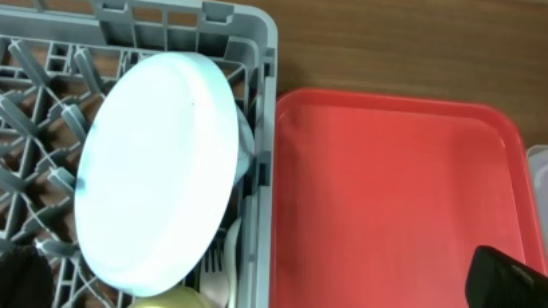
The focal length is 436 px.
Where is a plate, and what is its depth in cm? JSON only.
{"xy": [158, 174], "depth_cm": 29.7}
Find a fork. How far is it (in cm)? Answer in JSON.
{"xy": [218, 276], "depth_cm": 37.2}
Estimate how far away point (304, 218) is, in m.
0.436
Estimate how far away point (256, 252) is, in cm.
32.9
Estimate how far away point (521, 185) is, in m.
0.478
